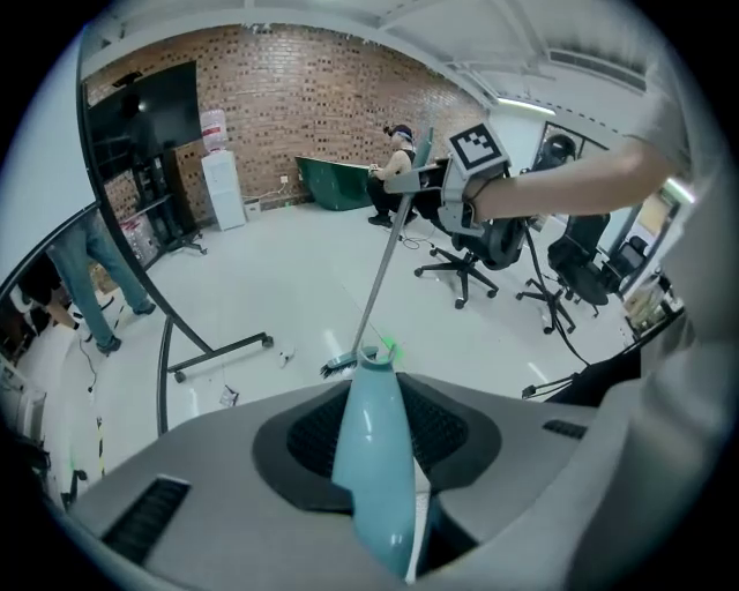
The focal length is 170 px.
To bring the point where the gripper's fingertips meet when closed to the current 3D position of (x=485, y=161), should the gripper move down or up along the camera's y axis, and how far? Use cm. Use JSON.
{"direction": "up", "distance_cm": 21.3}

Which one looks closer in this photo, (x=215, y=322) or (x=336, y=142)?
(x=215, y=322)

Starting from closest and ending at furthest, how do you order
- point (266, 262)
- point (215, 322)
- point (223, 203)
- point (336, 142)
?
point (215, 322) < point (266, 262) < point (223, 203) < point (336, 142)

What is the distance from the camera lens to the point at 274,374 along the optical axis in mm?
689

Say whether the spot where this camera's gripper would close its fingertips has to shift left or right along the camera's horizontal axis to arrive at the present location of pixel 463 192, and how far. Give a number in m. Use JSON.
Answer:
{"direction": "right", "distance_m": 0.118}

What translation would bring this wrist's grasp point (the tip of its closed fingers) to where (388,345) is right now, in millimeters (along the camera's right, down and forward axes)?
(82, 229, 758)

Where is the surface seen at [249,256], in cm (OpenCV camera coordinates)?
(-101.7, -28.8, 127.6)

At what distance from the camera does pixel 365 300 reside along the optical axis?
107.0 centimetres

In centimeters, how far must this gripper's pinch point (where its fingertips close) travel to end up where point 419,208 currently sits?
28.2

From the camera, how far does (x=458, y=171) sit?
183 millimetres

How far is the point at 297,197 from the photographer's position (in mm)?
2162

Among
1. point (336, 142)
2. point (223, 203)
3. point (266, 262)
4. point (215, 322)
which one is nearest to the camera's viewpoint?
point (215, 322)

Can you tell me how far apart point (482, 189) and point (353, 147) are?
2.76 metres

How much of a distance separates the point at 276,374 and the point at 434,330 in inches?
33.69

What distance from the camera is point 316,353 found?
0.79m

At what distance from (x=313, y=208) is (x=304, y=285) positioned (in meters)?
1.52

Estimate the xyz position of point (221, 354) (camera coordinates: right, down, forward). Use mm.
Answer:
(-697, 299, 633)

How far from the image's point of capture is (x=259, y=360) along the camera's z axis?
2.366ft

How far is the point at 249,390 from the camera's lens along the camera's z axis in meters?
0.61

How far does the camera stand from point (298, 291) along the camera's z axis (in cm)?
106.7

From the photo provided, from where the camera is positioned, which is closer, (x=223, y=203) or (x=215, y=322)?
(x=215, y=322)

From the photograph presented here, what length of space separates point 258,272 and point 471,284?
1.67 meters

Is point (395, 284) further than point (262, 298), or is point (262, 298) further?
point (395, 284)

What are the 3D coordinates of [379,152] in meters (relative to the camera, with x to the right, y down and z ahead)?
(0.132, -2.210, 2.345)

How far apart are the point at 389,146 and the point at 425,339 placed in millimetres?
3001

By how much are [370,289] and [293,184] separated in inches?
77.94

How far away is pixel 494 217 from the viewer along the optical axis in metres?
0.21
